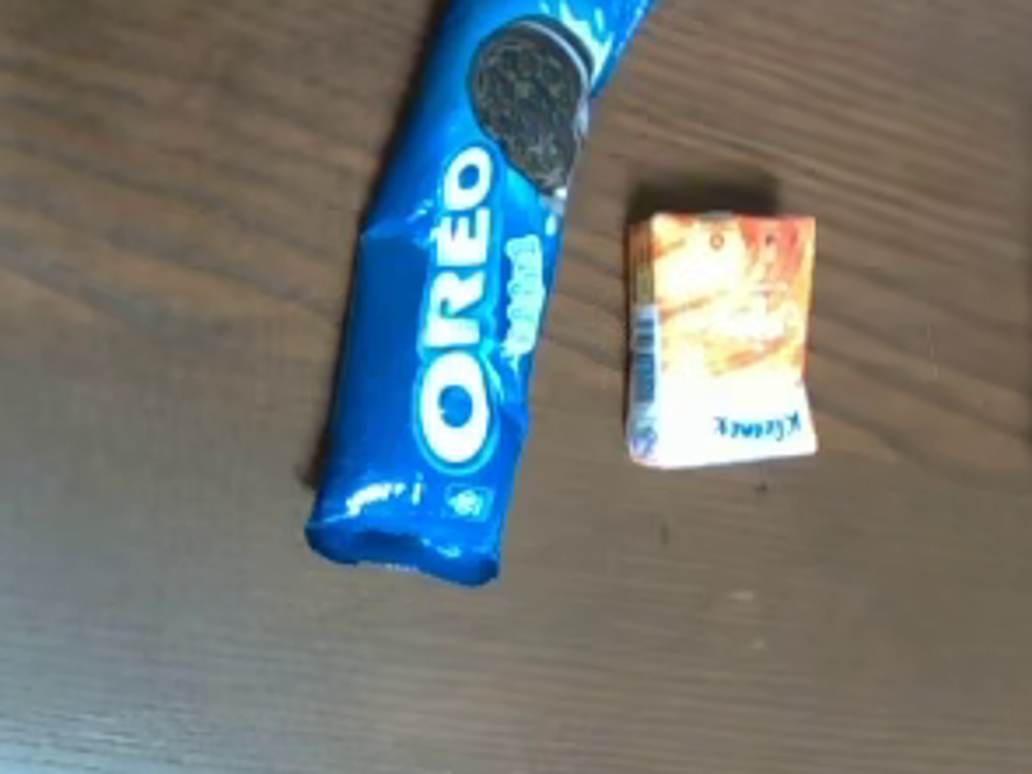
The physical length of the orange packet comes to roughly 7 cm.
In this image, the depth of the barcode is roughly 34 cm.
The real width of the orange packet is roughly 5 cm.
